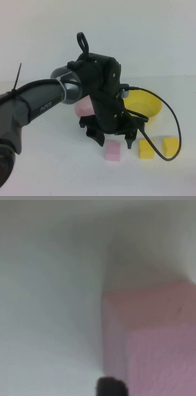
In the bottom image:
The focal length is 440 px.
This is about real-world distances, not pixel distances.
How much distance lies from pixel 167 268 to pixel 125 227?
0.02m

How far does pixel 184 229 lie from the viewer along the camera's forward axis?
0.16 meters

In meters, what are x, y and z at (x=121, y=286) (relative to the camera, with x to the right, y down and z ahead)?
(0.009, -0.004, 0.162)

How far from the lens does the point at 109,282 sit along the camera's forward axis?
0.525 feet

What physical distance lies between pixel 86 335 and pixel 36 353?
0.02 metres

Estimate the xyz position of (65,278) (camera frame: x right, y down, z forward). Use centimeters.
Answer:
(-1.2, -0.7, 15.5)

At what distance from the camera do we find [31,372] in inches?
6.42

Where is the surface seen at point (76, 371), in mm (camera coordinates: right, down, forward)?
(-8, 28, 167)

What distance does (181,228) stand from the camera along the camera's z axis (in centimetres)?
16.1

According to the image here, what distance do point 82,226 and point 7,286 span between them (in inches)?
1.31

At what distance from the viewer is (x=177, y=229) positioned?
6.33 inches

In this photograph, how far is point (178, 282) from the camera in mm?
168

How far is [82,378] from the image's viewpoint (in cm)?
16.9

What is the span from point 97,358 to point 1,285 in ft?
0.15

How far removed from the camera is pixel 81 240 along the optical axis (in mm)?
152

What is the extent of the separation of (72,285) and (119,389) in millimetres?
62

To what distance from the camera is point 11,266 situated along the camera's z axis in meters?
0.15
